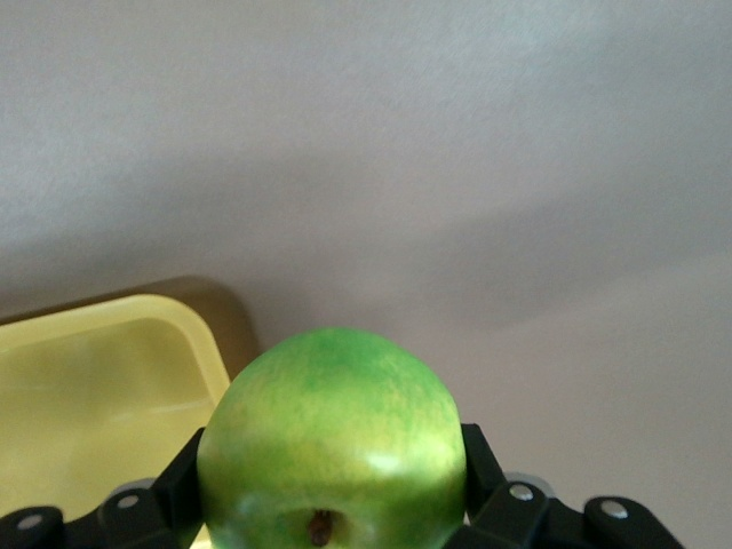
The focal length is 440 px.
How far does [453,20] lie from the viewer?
0.245 meters

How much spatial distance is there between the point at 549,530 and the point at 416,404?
42 mm

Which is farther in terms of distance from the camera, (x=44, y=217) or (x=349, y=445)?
(x=44, y=217)

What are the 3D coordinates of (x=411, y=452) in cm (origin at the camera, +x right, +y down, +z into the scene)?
(1.1, 4.5, 11.2)

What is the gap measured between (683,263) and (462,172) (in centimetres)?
17.3

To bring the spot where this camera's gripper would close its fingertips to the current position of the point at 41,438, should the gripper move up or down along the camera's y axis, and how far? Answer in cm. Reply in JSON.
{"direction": "down", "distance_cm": 5.3}

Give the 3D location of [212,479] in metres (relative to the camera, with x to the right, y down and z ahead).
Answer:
(-0.041, 0.054, 0.116)

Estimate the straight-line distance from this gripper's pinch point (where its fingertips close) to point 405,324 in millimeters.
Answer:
148

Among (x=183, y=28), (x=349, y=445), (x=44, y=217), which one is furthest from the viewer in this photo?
(x=44, y=217)

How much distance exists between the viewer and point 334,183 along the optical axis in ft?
0.885

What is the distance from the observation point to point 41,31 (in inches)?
9.13

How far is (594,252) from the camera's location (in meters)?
0.297

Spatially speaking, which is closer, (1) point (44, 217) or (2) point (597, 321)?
(1) point (44, 217)

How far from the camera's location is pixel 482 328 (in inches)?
12.23

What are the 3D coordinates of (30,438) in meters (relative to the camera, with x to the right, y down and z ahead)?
(-0.233, 0.112, 0.303)

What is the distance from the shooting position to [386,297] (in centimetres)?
29.8

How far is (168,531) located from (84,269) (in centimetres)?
23.7

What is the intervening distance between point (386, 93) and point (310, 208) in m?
0.081

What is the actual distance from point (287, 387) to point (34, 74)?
0.244 metres

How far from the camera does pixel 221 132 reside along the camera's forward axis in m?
0.255

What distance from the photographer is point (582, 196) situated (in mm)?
284

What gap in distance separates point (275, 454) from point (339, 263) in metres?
0.186

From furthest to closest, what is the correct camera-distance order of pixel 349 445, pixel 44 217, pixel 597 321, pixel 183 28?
1. pixel 597 321
2. pixel 44 217
3. pixel 183 28
4. pixel 349 445

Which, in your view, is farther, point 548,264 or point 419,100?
point 548,264

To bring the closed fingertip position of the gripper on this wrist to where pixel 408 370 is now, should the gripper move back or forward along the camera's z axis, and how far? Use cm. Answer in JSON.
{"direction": "back", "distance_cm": 3.4}

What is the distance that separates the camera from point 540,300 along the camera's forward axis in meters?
0.307

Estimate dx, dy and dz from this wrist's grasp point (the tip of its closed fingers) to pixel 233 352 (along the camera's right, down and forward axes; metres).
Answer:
(-0.081, -0.007, 0.139)
